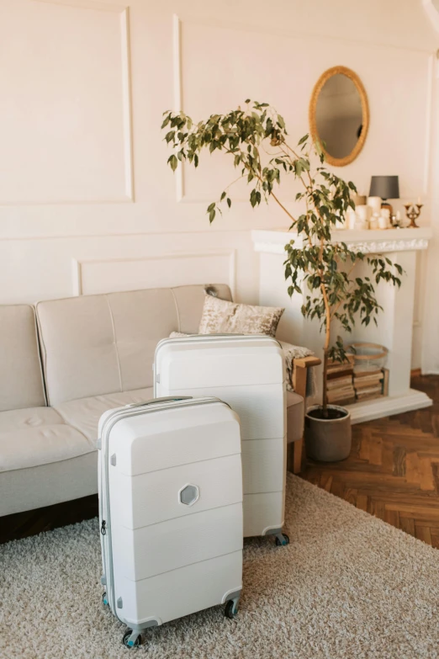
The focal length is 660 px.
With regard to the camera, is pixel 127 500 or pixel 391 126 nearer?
pixel 127 500

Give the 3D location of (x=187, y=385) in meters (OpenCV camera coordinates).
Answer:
(-0.11, 0.19, 2.22)

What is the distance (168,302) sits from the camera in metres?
3.27

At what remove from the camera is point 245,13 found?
357 cm

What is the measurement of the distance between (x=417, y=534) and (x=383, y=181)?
229 centimetres

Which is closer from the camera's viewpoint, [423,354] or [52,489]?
[52,489]

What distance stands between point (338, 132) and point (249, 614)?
295cm

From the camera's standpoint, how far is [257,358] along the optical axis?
227cm

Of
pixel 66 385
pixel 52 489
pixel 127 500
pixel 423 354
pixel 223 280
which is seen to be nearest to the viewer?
pixel 127 500

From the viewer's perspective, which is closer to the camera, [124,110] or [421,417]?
[124,110]

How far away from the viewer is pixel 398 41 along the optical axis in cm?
420

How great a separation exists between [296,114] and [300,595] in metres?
2.71

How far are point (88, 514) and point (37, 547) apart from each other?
1.01 feet

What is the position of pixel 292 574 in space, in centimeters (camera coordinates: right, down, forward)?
(25, 84, 228)

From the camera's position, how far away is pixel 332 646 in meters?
1.91

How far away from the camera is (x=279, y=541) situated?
2463mm

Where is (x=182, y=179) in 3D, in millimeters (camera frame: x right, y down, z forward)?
(-194, -792, 3504)

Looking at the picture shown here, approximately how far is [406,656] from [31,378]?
183 cm

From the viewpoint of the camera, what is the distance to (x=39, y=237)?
10.4ft

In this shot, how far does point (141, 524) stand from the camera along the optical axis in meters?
1.85

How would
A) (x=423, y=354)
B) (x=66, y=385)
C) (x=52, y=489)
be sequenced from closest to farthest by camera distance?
(x=52, y=489) → (x=66, y=385) → (x=423, y=354)

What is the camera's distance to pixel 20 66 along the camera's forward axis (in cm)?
300

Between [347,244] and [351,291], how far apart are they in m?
0.68
